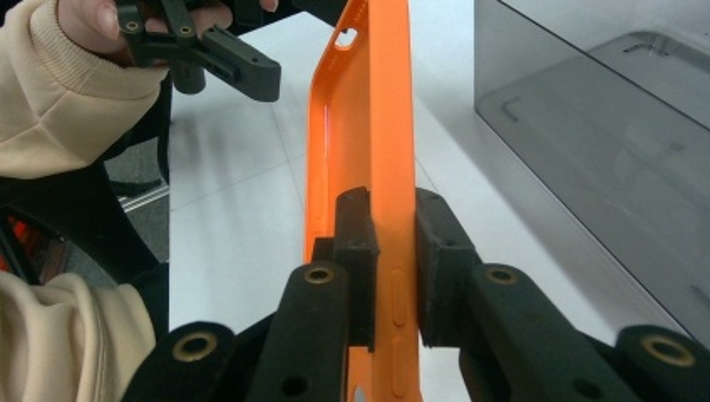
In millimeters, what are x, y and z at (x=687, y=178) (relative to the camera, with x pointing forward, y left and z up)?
(136, -125, 8)

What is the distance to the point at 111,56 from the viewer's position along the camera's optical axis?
0.25 metres

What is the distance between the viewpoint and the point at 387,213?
3.56 inches

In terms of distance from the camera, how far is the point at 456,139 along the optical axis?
27.6 centimetres

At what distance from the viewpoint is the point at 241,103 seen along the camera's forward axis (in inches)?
14.58

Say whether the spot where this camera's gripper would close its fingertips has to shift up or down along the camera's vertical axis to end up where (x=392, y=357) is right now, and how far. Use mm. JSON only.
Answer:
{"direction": "down", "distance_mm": 29}

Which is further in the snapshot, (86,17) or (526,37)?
(86,17)

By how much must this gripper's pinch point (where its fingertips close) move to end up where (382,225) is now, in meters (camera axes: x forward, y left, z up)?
(-0.023, 0.002, 0.000)

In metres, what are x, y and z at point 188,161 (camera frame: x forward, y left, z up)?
(0.335, 0.153, 0.036)

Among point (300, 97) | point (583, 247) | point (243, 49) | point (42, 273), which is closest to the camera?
point (243, 49)

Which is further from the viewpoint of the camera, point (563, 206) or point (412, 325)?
point (563, 206)

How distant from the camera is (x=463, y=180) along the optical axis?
9.97 inches

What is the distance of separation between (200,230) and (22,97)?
165 mm

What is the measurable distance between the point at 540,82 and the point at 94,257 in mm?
555

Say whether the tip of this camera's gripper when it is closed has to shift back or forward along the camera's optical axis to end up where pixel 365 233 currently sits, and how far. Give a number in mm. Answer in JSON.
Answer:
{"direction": "back", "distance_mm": 31}

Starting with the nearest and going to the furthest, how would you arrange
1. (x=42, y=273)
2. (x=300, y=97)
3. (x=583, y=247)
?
1. (x=583, y=247)
2. (x=300, y=97)
3. (x=42, y=273)

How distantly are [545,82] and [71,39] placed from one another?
0.978ft

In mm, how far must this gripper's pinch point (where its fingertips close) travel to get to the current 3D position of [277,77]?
102

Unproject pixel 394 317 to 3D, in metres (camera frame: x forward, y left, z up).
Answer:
(0.083, -0.009, -0.027)

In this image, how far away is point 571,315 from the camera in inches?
7.38

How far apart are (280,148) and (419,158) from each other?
122mm

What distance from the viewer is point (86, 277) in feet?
4.19

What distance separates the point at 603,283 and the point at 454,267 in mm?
166

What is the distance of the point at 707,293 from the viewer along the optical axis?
6.06 inches

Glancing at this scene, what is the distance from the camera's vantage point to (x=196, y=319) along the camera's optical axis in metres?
0.24

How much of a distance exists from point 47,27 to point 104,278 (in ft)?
4.15
